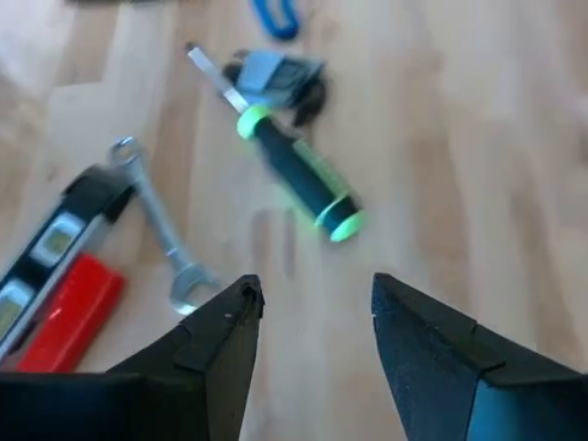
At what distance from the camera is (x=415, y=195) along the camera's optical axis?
25.2 centimetres

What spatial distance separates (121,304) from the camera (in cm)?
24.4

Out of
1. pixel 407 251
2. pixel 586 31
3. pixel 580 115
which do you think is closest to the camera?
pixel 407 251

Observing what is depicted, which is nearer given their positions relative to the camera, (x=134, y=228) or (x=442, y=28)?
(x=134, y=228)

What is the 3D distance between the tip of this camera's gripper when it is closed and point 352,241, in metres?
0.138

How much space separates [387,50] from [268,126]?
0.386ft

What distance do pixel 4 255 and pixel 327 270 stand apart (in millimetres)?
223

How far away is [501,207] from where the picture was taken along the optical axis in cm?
24.3

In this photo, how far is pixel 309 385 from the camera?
0.214 m

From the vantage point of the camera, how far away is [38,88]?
1.076ft

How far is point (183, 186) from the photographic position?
0.273m

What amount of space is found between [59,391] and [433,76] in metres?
0.304

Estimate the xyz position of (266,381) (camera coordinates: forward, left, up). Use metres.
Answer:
(0.217, 0.015, -0.089)

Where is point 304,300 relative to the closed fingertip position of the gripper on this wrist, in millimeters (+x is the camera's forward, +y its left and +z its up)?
(123, 1, -27)

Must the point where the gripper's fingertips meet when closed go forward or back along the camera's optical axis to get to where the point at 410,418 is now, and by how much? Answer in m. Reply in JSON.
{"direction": "back", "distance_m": 0.027}

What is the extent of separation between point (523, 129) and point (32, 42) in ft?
1.350

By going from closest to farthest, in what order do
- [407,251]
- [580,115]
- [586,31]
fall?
[407,251]
[580,115]
[586,31]

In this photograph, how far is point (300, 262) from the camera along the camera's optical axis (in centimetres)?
24.2

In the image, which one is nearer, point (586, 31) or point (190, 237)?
point (190, 237)

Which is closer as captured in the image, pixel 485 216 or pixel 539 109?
pixel 485 216

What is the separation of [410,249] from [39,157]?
279 millimetres

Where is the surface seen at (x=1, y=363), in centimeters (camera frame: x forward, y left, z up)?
(22.5, 17.1, -8.4)

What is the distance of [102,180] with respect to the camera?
0.268 metres

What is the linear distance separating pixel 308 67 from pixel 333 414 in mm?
228

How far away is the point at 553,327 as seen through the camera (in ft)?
0.699

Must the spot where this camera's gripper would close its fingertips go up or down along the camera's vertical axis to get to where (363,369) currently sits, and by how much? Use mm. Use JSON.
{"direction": "down", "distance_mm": 61}

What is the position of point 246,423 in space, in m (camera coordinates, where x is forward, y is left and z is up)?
(0.210, 0.025, -0.109)
